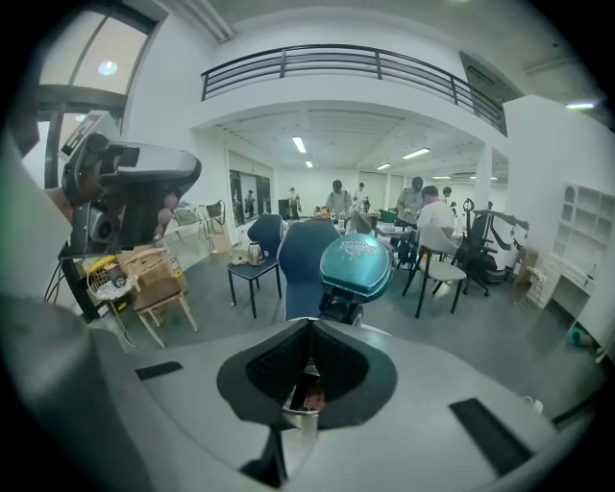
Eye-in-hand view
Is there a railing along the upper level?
Yes, a dark railing runs along the upper level.
Who's farther from the camera here, the spot at pixel x=290, y=119 or the blue plastic chair seen at x=299, y=270?
The spot at pixel x=290, y=119
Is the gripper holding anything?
It's hard to tell, but a small shiny metallic and reddish item is visible in the opening between the dark jaws.
camera to the spot at pixel x=224, y=259 distance pls
2.53 metres
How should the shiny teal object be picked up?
Grip it gently but firmly around its sides, as its smooth, glossy surface could slip.
